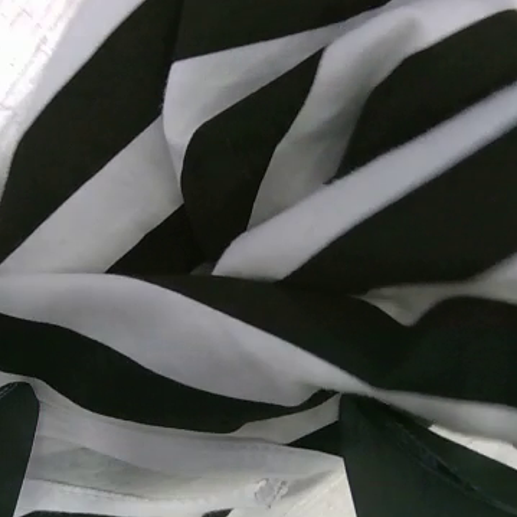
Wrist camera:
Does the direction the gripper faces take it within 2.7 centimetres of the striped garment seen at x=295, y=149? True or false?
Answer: false
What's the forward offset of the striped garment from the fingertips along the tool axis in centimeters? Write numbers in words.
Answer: three centimetres
